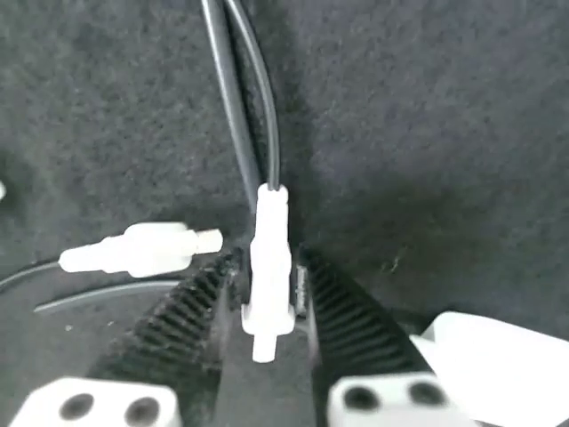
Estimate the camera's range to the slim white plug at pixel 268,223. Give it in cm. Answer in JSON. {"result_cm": 10.5}
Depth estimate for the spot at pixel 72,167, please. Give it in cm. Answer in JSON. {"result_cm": 11.6}
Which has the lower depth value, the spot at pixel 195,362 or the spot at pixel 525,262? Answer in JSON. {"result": "spot at pixel 195,362"}
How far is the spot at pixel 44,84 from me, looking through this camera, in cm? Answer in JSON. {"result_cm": 10.4}
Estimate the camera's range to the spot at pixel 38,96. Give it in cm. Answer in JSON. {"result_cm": 10.6}
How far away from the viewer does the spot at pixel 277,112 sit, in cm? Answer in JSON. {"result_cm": 10.1}
